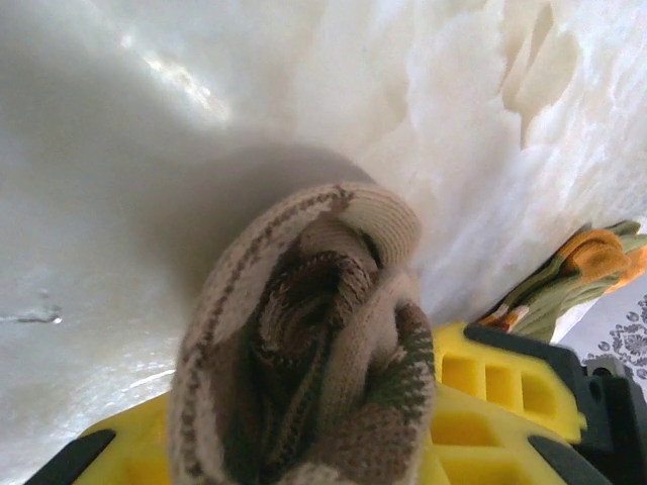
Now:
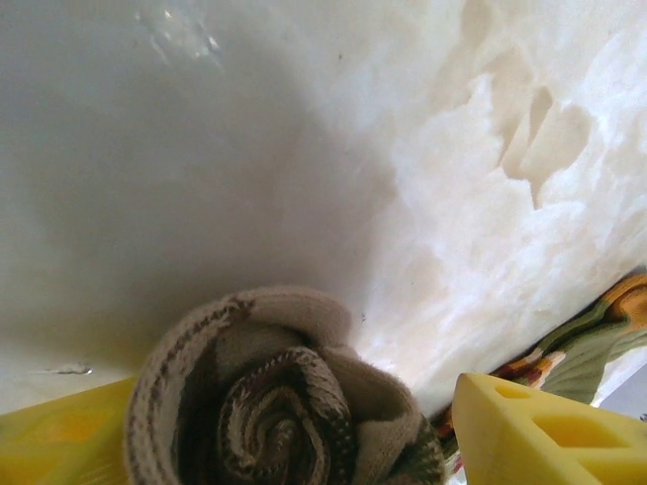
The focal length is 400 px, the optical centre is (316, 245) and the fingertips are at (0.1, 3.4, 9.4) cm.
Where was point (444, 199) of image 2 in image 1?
[447, 126]
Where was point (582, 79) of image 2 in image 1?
[579, 2]
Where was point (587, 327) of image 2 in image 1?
[546, 282]
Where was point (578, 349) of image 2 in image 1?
[538, 303]
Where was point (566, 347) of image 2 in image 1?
[529, 301]
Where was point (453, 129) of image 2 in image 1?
[465, 39]
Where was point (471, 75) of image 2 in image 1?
out of view
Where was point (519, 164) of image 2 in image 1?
[515, 93]
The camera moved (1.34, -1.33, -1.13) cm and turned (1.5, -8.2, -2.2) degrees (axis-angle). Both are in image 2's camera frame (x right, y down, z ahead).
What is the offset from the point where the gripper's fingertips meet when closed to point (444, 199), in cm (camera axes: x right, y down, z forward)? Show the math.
In image 1: (447, 126)
Lens distortion: small
With the camera's turn undone = (447, 126) rotated by (-1.5, 8.2, 2.2) degrees = (517, 137)
Disparity in x = 517 − 444 = 73 px
Pixels from centre = 517 − 316 = 201 px
Depth = (focal length × move right − pixels from centre × move ahead) / disparity = (400 × 1.34 − 201 × (-1.13)) / 73 = (536 − (-227.13)) / 73 = 763.13 / 73 = 10.5 cm
Right of the camera = (x − centre x) × depth / focal length = (444 − 316) × 10.5 / 400 = 3.4 cm
Down from the camera = (y − centre y) × depth / focal length = (199 − 245) × 10.5 / 400 = -1.2 cm
From the fingertips = (right, down, depth) − fingertips = (3.4, -1.2, 10.5) − (0.1, 3.4, 9.4) = (3.3, -4.6, 1.1) cm
Between the fingers? no
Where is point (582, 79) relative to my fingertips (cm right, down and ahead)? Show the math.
In image 1: (579, 2)
Lens distortion: small
With the camera's turn undone = (579, 2) rotated by (-1.5, 8.2, 2.2) degrees = (675, 1)
Disparity in x = 675 − 582 = 93 px
Pixels from centre = 675 − 316 = 359 px
Depth = (focal length × move right − pixels from centre × move ahead) / disparity = (400 × 1.34 − 359 × (-1.13)) / 93 = (536 − (-405.67)) / 93 = 941.67 / 93 = 10.1 cm
Right of the camera = (x − centre x) × depth / focal length = (582 − 316) × 10.1 / 400 = 6.7 cm
Down from the camera = (y − centre y) × depth / focal length = (79 − 245) × 10.1 / 400 = -4.2 cm
From the fingertips = (right, down, depth) − fingertips = (6.7, -4.2, 10.1) − (0.1, 3.4, 9.4) = (6.6, -7.6, 0.7) cm
Between the fingers? no
